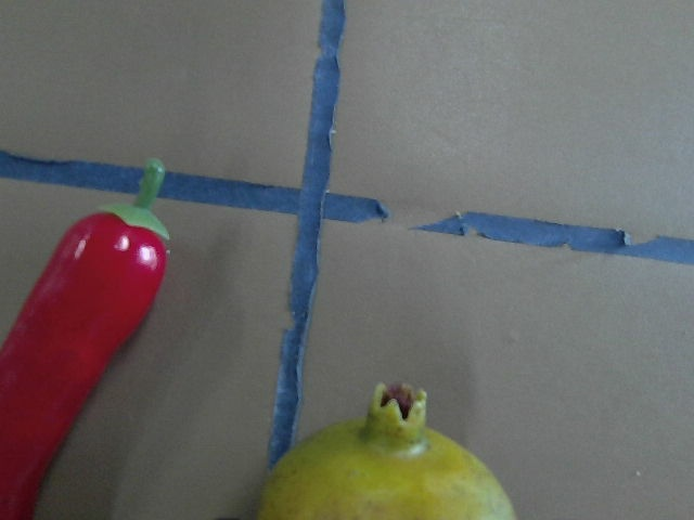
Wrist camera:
Check: the spot at (82, 351) nearer than 80 mm to camera? (Y/N)
N.
what's the real distance the spot at (643, 42) to the spot at (652, 256)
Approximately 92 mm.
Need depth of the spot at (652, 256) from the camera.
Approximately 201 mm.
What's the distance from my viewpoint to the spot at (652, 291)?
Approximately 199 mm.
distance from camera to the spot at (22, 250)?
Approximately 174 mm.
